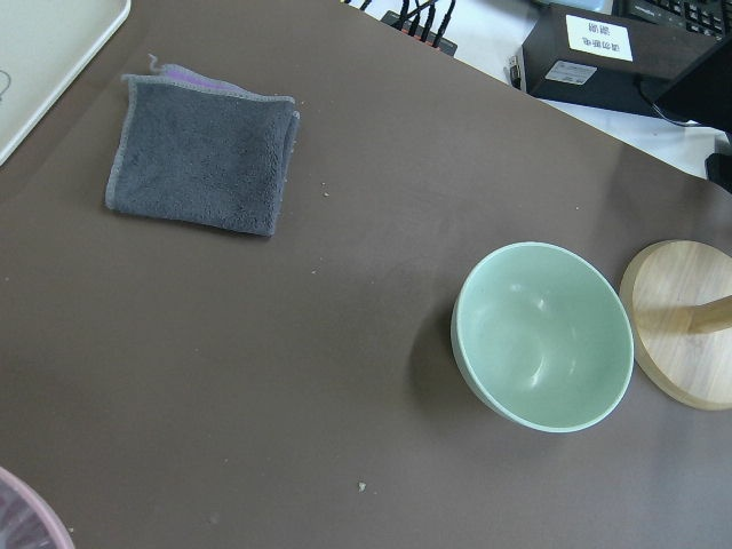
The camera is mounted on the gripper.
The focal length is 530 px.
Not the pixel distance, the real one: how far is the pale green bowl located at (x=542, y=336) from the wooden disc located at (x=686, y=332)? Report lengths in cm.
It's about 13.7 cm.
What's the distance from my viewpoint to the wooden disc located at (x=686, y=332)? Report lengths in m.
It's roughly 0.447 m from the lens.
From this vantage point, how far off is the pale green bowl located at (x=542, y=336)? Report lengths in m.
I'd estimate 0.413 m.
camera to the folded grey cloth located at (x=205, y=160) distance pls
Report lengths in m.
Maybe 0.405 m.
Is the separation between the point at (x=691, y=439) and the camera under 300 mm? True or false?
false
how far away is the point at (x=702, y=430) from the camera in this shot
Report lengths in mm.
433 mm from the camera.
